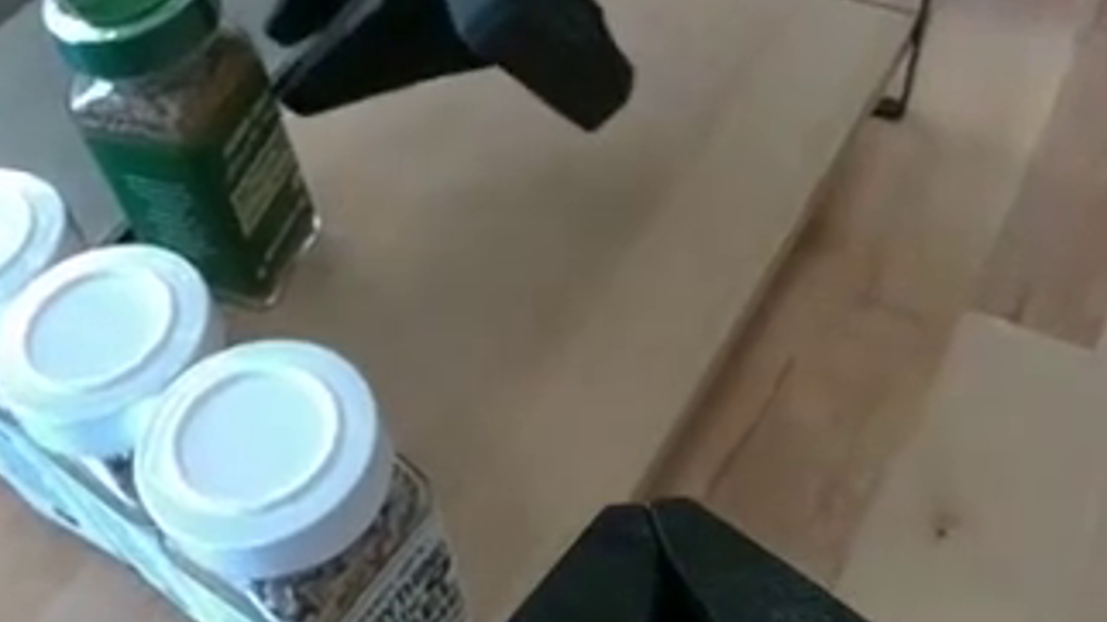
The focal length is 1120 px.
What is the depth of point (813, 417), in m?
0.368
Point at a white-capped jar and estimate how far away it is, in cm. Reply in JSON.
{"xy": [276, 486], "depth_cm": 19.2}
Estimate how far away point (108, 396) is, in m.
0.207
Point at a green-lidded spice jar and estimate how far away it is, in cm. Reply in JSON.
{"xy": [170, 97], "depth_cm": 29.5}
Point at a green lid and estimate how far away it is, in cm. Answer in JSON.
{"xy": [132, 1], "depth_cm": 28.4}
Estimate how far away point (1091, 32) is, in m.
0.469
